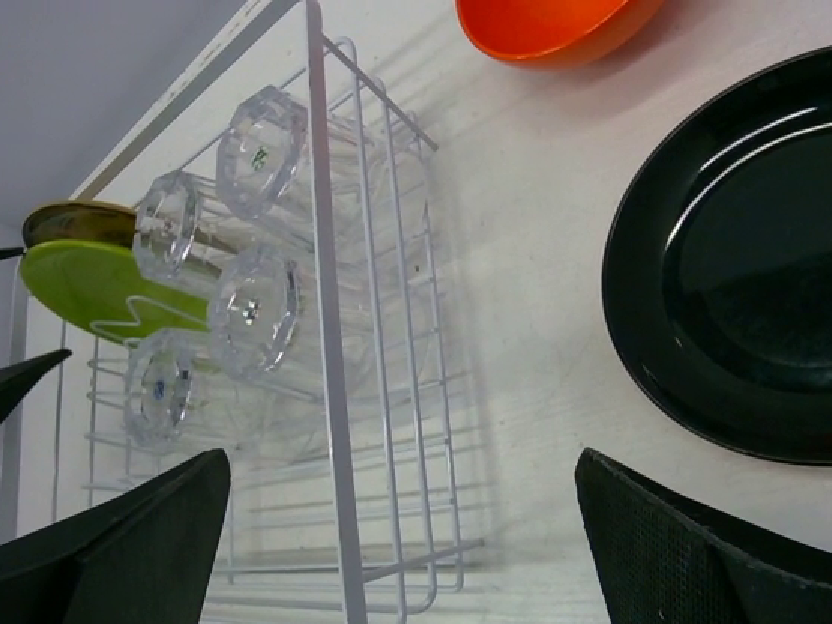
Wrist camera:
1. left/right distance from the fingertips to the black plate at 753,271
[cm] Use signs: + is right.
13.9
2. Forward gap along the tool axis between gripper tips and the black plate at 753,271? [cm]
9.7
